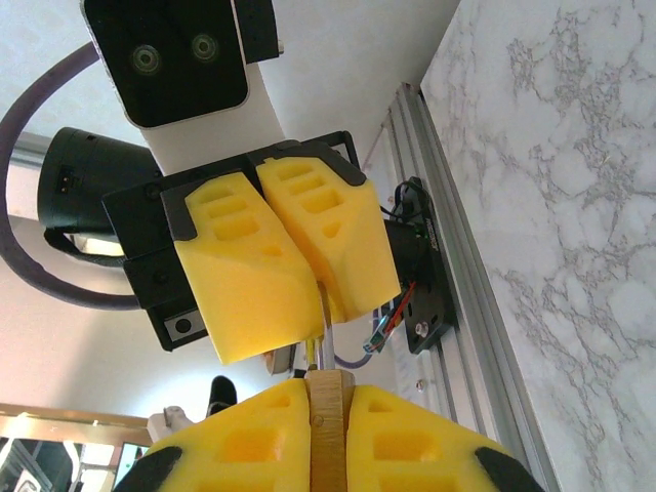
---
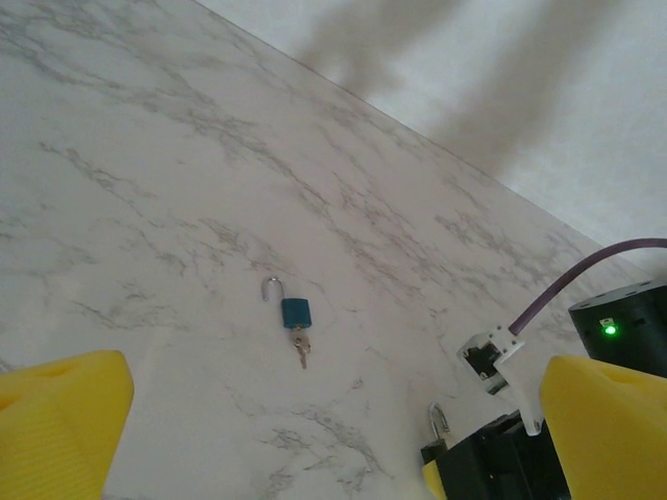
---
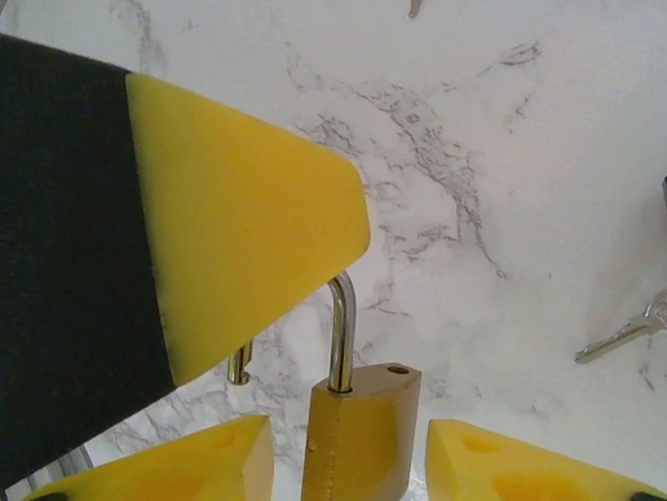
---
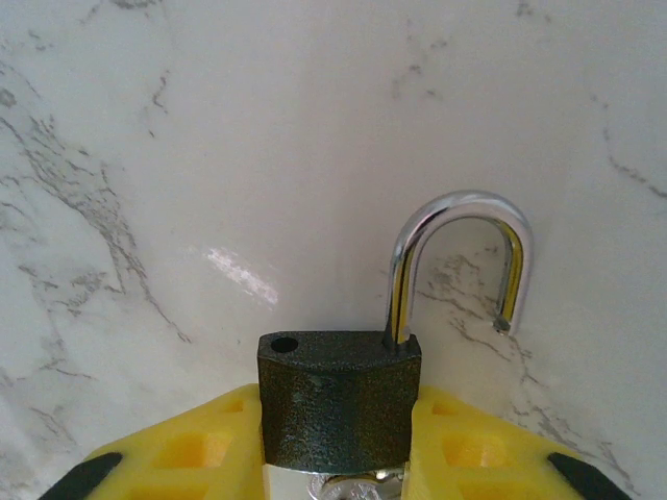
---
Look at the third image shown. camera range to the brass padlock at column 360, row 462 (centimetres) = 9.0
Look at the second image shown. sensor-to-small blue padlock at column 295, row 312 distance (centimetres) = 35.5
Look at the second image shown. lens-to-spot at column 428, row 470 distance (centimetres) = 31.6
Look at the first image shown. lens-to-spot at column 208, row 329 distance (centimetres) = 9.3
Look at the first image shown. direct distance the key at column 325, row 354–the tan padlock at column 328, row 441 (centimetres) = 1.8
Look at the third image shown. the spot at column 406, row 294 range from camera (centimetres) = 18.6
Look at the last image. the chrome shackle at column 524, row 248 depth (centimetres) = 7.4
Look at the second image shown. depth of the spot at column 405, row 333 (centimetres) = 41.6
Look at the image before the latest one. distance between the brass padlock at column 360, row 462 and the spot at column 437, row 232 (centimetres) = 10.8
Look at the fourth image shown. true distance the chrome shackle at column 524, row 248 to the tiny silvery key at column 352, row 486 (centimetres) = 6.4
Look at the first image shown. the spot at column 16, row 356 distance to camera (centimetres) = 286.9
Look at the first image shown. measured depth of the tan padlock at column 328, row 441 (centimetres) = 7.6
